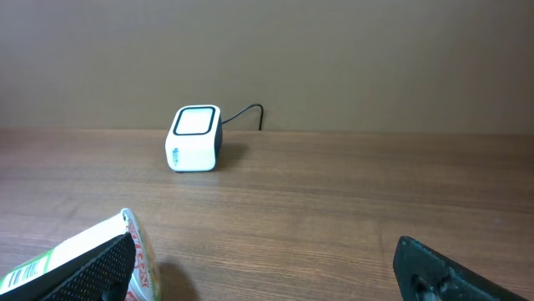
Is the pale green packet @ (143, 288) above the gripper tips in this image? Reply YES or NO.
NO
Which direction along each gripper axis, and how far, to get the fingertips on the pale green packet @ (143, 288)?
left by 103 millimeters, down by 130 millimeters, forward by 86 millimeters
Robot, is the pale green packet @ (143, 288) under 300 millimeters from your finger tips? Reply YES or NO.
YES
